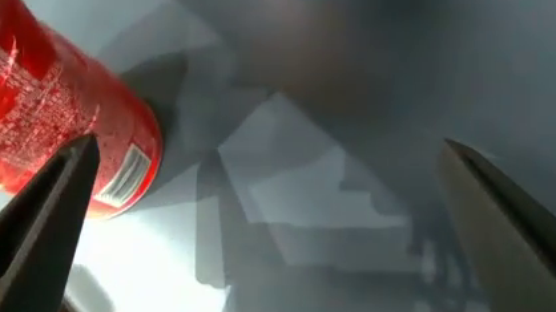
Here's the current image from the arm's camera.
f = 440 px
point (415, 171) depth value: 8.4 inches.
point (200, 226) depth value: 7.9 inches.
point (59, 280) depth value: 3.6 inches.
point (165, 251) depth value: 7.8 inches.
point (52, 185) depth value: 3.8 inches.
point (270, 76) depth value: 8.8 inches.
